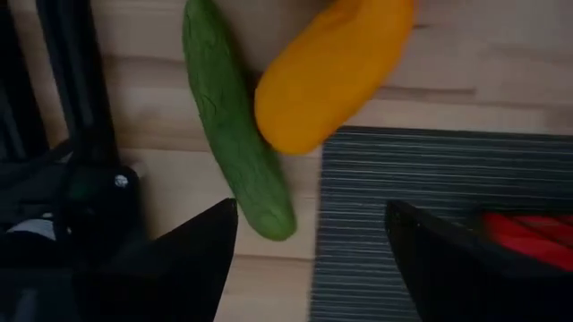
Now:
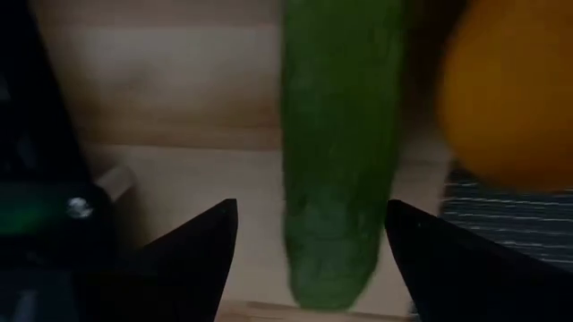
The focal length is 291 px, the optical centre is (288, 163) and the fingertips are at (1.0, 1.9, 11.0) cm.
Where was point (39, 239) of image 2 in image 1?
[95, 199]
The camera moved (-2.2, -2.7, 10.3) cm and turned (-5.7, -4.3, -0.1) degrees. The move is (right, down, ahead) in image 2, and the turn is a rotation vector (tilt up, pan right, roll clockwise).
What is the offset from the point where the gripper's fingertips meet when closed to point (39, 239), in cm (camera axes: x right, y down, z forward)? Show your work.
In image 1: (95, 199)
Lens distortion: small
Without the rotation = (95, 199) rotated by (5.7, 4.3, 0.1) degrees = (126, 169)
Shift in x = 126 - 39 = 87 px
Pixels from centre = 126 - 288 = -162 px
Depth = (focal length * move right - pixels from centre * move ahead) / shift = (291 * (-2.2) - (-162) * 10.3) / 87 = (-640.2 - (-1668.6)) / 87 = 1028.4 / 87 = 11.8 cm
Right of the camera = (x - centre x) * depth / focal length = (39 - 288) * 11.8 / 291 = -10.1 cm
Down from the camera = (y - centre y) * depth / focal length = (239 - 163) * 11.8 / 291 = 3.1 cm
From the fingertips = (right, down, depth) - fingertips = (-10.1, 3.1, 11.8) - (1.0, 1.9, 11.0) = (-11.1, 1.2, 0.8) cm
If I closed now, would that point be between the fingertips? no
